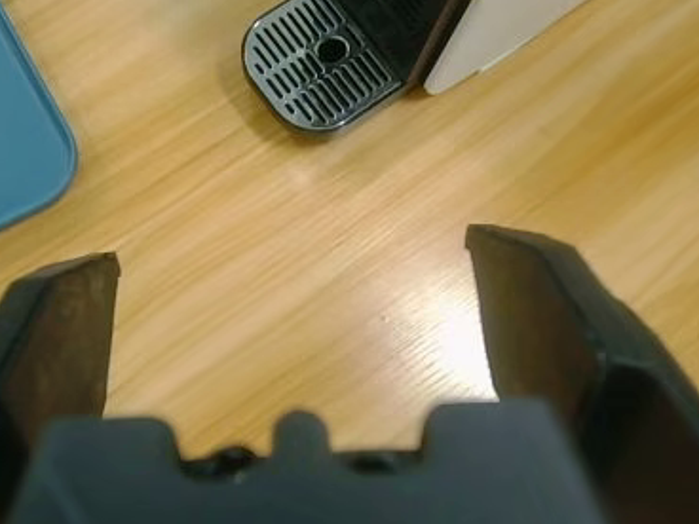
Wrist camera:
Need depth of the spot at pixel 521,205 from the camera. A rough figure will do. -> Approximately 376 millimetres.
Taking depth into account, what's the distance between the spot at pixel 124,10 and the spot at pixel 40,169? A rough figure will do. -> Approximately 117 millimetres.
What's the 3D distance the spot at pixel 521,205 to the spot at pixel 623,149? A rough figure will do. -> Approximately 84 millimetres.
So how far away from us is the spot at pixel 249,135 in this picture? A rough figure will do. -> Approximately 352 millimetres.
Camera distance of the spot at pixel 40,169? A rough figure will do. -> Approximately 320 millimetres.
Work out how far the spot at pixel 623,149 is from the camera's viewpoint. A rough figure will do. -> Approximately 400 millimetres.
